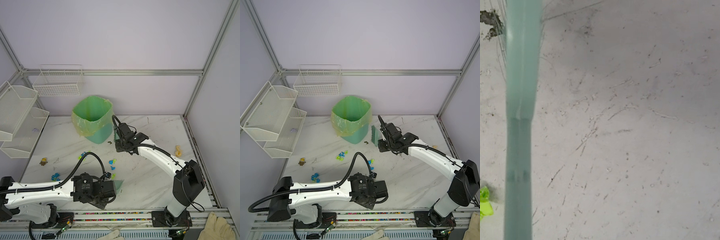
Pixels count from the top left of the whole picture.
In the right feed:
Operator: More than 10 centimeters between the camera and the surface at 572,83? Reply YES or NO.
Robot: YES
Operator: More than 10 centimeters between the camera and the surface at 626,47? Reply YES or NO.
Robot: YES
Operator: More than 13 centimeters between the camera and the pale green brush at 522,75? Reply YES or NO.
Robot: NO
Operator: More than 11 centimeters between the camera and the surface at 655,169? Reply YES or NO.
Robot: YES
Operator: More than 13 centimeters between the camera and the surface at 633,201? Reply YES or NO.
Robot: YES
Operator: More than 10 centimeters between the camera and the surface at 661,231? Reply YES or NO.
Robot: YES
